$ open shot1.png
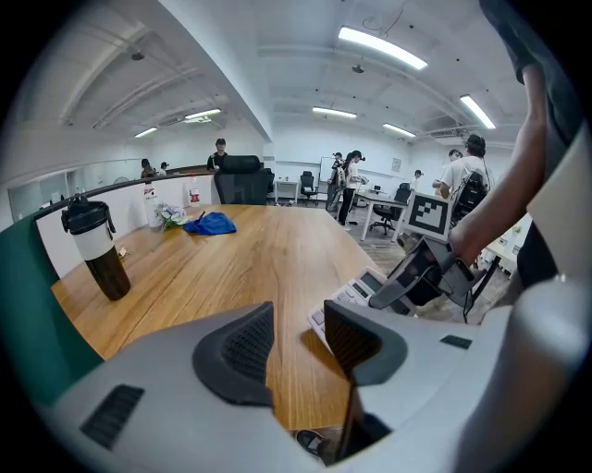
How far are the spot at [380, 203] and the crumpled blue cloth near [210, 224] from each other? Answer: ~92.5 inches
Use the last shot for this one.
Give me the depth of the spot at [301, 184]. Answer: ~185.6 inches
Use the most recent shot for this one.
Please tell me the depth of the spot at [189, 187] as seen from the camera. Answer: ~31.4 inches
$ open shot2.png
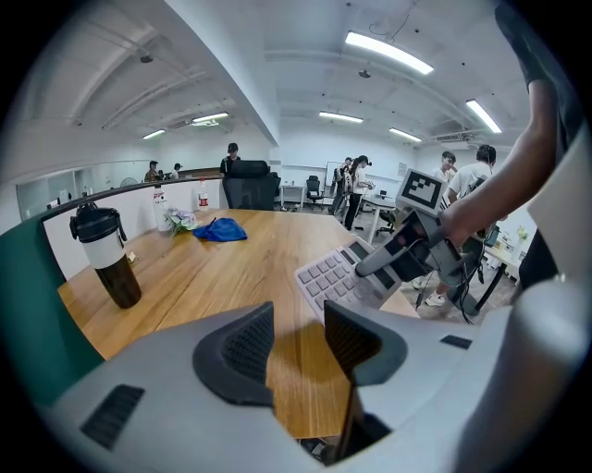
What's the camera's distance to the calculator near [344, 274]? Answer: ~7.9 inches
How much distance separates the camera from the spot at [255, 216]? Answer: ~32.4 inches
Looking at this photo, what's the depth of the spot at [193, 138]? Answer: ~146.9 inches
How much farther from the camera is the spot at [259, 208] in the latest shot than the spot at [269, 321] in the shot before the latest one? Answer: 48.2 inches
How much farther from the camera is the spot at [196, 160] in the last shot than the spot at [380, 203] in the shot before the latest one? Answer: 80.0 inches
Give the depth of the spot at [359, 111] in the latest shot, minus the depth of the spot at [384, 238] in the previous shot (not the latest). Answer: 21.3 inches
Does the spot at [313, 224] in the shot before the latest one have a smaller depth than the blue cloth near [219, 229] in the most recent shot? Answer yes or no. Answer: No
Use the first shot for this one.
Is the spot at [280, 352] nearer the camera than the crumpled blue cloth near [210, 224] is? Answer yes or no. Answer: Yes
